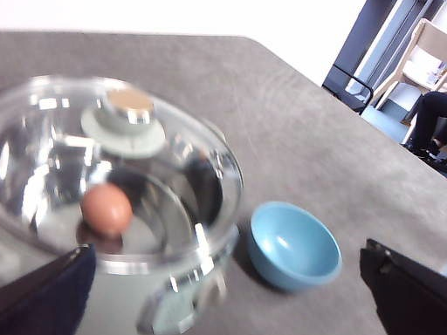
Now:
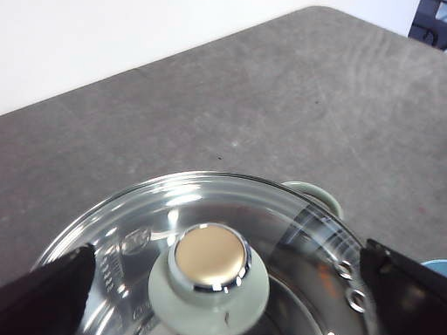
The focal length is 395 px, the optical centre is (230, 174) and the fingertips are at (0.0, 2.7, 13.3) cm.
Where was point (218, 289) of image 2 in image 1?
[131, 120]
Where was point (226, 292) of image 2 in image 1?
[136, 123]
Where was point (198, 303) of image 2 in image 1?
[116, 128]
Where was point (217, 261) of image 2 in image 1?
[134, 105]
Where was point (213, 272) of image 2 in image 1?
[130, 107]
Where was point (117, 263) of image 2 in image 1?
[58, 115]
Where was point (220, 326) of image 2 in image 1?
[127, 147]
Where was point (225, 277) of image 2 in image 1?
[137, 111]
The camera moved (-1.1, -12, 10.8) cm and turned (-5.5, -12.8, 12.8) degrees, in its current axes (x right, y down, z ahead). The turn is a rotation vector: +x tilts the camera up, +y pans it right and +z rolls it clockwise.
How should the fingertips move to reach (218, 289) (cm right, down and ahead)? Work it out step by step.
Match in image 1: (131, 120)
Lens distortion: small
Without the rotation = (131, 120) rotated by (5.5, 12.8, -12.8) degrees = (206, 97)
Shift in y = 97 - 289 = -192 px
Pixels from centre = 97 - 174 = -77 px
Depth = (focal length · move down - pixels from centre · move ahead) / shift = (395 · (-12) - (-77) · 10.8) / (-192) = (-4740 - (-831.6)) / (-192) = -3908.4 / (-192) = 20.4 cm
Right of the camera = (x - centre x) · depth / focal length = (218 - 230) · 20.4 / 395 = -0.6 cm
Down from the camera = (y - centre y) · depth / focal length = (289 - 174) · 20.4 / 395 = 5.9 cm
From the fingertips = (right, down, depth) - fingertips = (-0.6, 5.9, 20.4) - (0.0, 2.7, 13.3) = (-0.6, 3.2, 7.1) cm
Between the fingers? no
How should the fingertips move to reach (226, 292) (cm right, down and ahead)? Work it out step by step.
Match in image 1: (136, 123)
Lens distortion: small
Without the rotation = (136, 123) rotated by (5.5, 12.8, -12.8) degrees = (212, 98)
Shift in y = 98 - 292 = -194 px
Pixels from centre = 98 - 174 = -76 px
Depth = (focal length · move down - pixels from centre · move ahead) / shift = (395 · (-12) - (-76) · 10.8) / (-194) = (-4740 - (-820.8)) / (-194) = -3919.2 / (-194) = 20.2 cm
Right of the camera = (x - centre x) · depth / focal length = (226 - 230) · 20.2 / 395 = -0.2 cm
Down from the camera = (y - centre y) · depth / focal length = (292 - 174) · 20.2 / 395 = 6.0 cm
From the fingertips = (right, down, depth) - fingertips = (-0.2, 6.0, 20.2) - (0.0, 2.7, 13.3) = (-0.2, 3.3, 6.9) cm
Between the fingers? no
